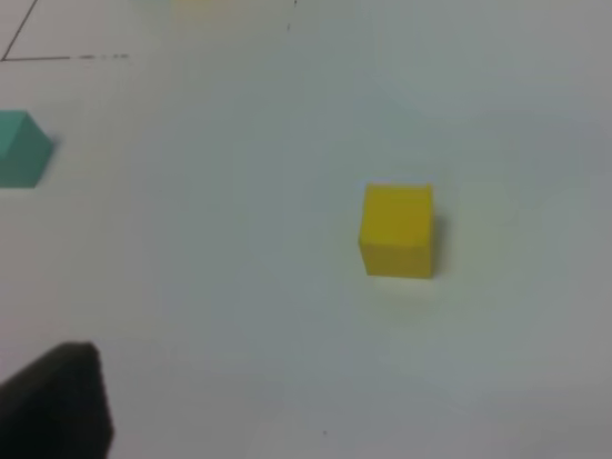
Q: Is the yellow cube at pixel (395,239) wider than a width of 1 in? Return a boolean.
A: True
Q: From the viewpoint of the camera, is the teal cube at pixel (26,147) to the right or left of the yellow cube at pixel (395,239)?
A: left
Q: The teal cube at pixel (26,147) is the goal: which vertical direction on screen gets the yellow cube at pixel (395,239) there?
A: up
